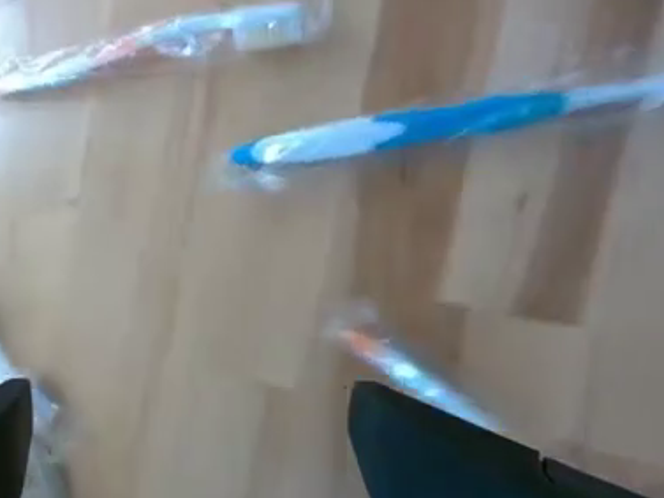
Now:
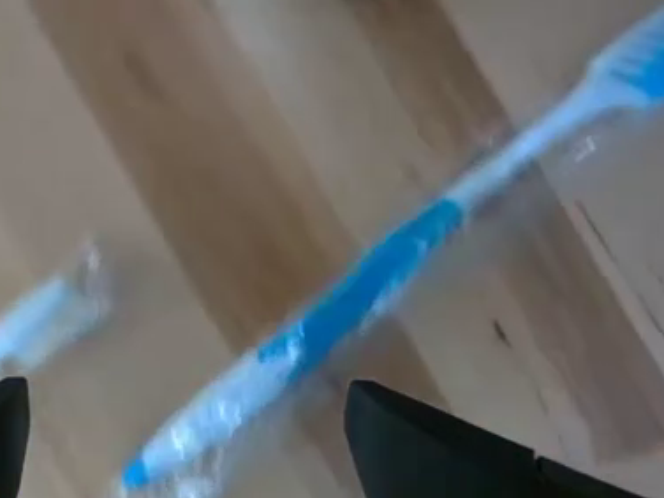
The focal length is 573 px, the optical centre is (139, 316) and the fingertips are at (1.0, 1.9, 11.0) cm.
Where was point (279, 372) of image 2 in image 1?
[375, 139]
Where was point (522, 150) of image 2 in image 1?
[639, 88]
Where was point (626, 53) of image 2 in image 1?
out of view
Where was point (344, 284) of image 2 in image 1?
[458, 104]
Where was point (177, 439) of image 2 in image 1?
[282, 147]
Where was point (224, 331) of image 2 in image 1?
[364, 95]
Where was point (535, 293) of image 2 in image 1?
[563, 184]
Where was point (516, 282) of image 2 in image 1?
[558, 170]
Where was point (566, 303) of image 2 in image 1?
[575, 201]
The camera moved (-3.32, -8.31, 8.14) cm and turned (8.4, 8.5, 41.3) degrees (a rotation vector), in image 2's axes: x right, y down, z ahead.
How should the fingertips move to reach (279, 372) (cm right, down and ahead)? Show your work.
Same point in image 1: (375, 139)
Lens distortion: small
Without the rotation = (375, 139) rotated by (-8.4, -8.5, -41.3) degrees = (147, 151)
Parallax in y = 151 - 372 = -221 px
Pixels from centre = 151 - 316 = -165 px
Depth = (focal length * move down - pixels from centre * move ahead) / parallax = (573 * (-8.31) - (-165) * 8.14) / (-221) = (-4761.63 - (-1343.1)) / (-221) = -3418.53 / (-221) = 15.5 cm
Right of the camera = (x - centre x) * depth / focal length = (279 - 139) * 15.5 / 573 = 3.8 cm
Down from the camera = (y - centre y) * depth / focal length = (372 - 316) * 15.5 / 573 = 1.5 cm
From the fingertips = (right, down, depth) - fingertips = (3.8, 1.5, 15.5) - (1.0, 1.9, 11.0) = (2.8, -0.4, 4.5) cm
If I closed now, would that point be between the fingertips? no
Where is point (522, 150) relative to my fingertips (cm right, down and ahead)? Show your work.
Same point in image 1: (639, 88)
Lens distortion: small
Without the rotation = (639, 88) rotated by (-8.4, -8.5, -41.3) degrees = (284, -13)
Parallax in x = 284 - 522 = -238 px
Pixels from centre = 284 - 139 = 145 px
Depth = (focal length * move right - pixels from centre * move ahead) / parallax = (573 * (-3.32) - 145 * 8.14) / (-238) = (-1902.36 - 1180.3) / (-238) = -3082.66 / (-238) = 13.0 cm
Right of the camera = (x - centre x) * depth / focal length = (522 - 139) * 13.0 / 573 = 8.7 cm
Down from the camera = (y - centre y) * depth / focal length = (150 - 316) * 13.0 / 573 = -3.8 cm
From the fingertips = (right, down, depth) - fingertips = (8.7, -3.8, 13.0) - (1.0, 1.9, 11.0) = (7.7, -5.7, 2.0) cm
If I closed now, would that point be between the fingertips? no
